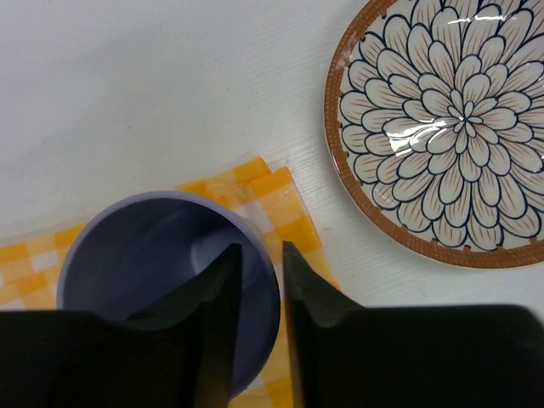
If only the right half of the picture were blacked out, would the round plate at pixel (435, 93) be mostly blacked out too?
Yes.
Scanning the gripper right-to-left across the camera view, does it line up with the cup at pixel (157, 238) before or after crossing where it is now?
After.
